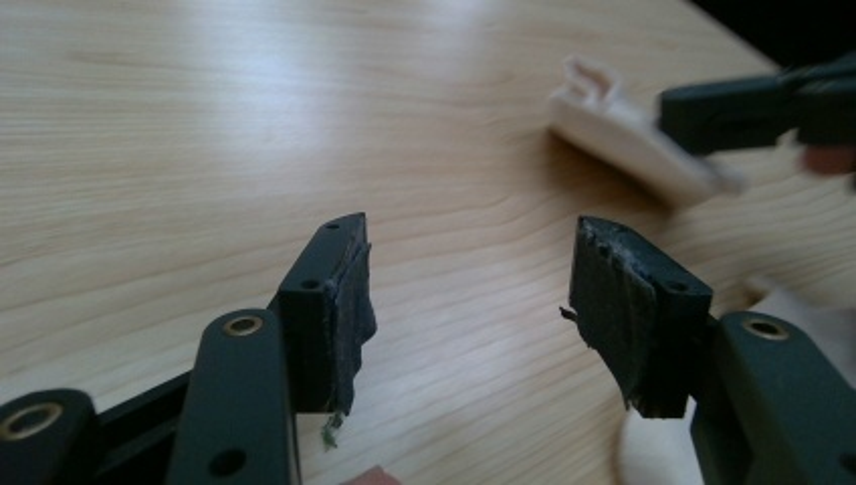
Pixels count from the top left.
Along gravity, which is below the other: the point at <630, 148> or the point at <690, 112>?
The point at <630, 148>

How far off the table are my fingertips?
3.2 centimeters

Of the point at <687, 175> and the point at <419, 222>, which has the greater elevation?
The point at <687, 175>

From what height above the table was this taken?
11.7 centimeters

